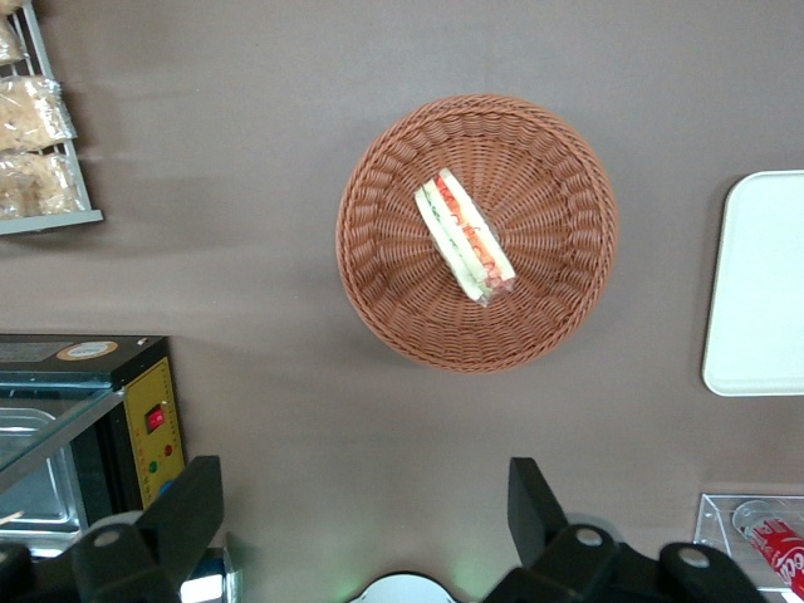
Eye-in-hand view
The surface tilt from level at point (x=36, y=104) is 12 deg.
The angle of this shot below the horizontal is 74 deg.
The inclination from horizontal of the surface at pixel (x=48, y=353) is 89 deg.
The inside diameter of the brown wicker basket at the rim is 273 mm.
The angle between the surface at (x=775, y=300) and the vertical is 90 deg.
